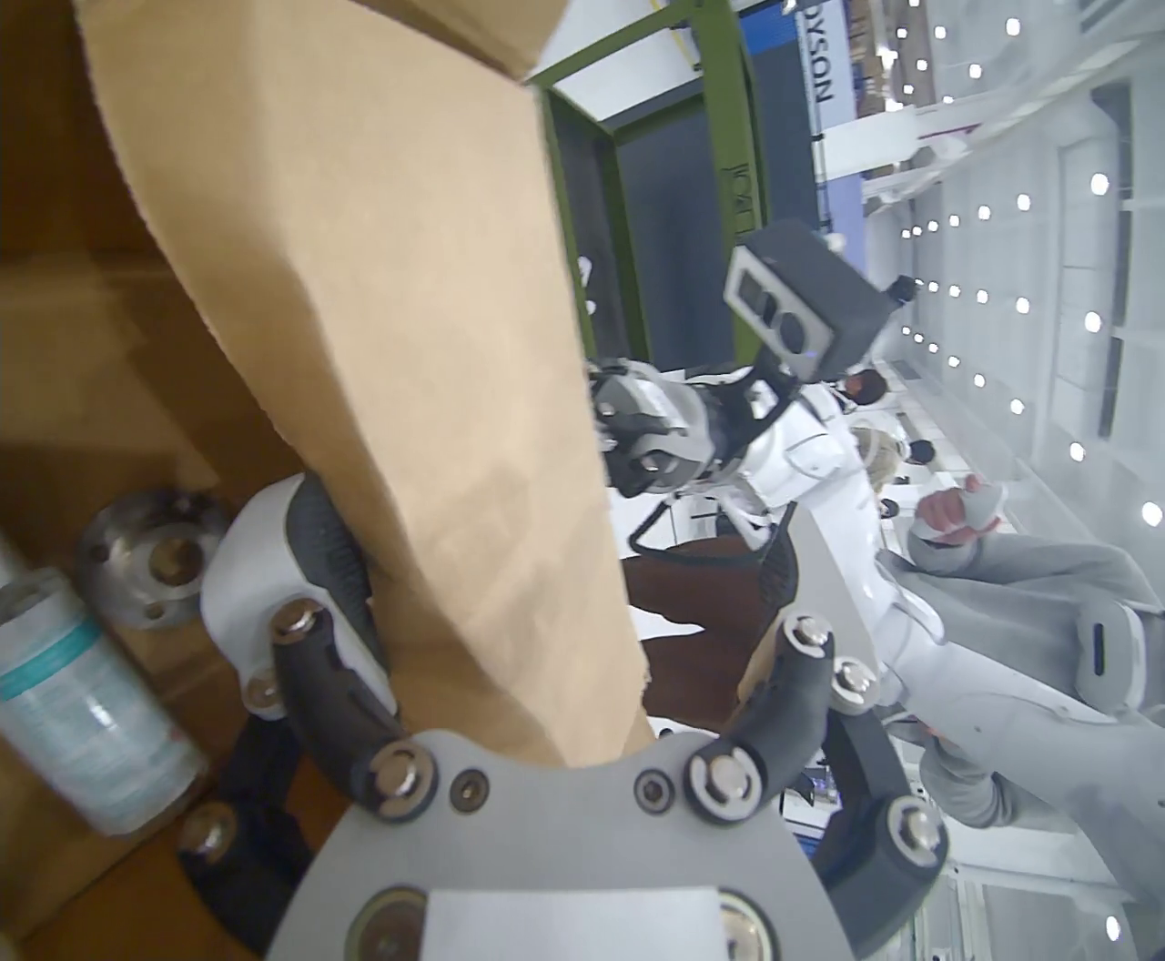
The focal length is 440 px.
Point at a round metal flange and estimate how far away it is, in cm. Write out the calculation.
Location: (143, 555)
Endpoints: (122, 626), (169, 489)
Span in pixels = √((169 − 122)² + (626 − 489)²) = 145 px
Real span ≈ 5.0 cm
Distance = focal length × real span ÷ span in pixels = 440 × 5.0 ÷ 145 = 15.2 cm
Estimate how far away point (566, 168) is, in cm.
82.8
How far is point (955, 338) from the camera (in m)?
5.13
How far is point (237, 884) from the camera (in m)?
0.06
